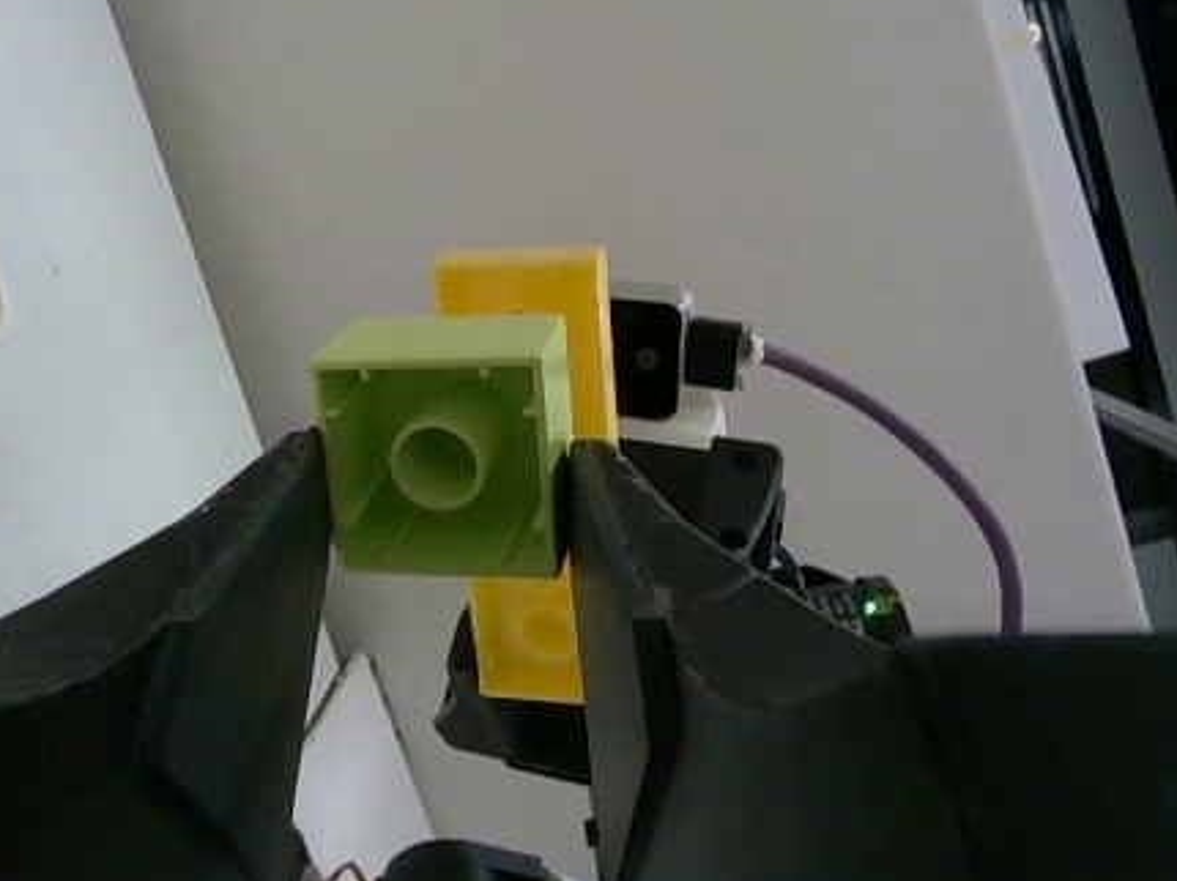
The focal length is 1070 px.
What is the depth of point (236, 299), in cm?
75.2
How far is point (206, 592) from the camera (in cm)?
8.8
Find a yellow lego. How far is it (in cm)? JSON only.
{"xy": [521, 619], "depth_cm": 21.9}
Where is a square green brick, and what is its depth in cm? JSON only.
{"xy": [442, 409], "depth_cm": 14.0}
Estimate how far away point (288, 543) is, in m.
0.114
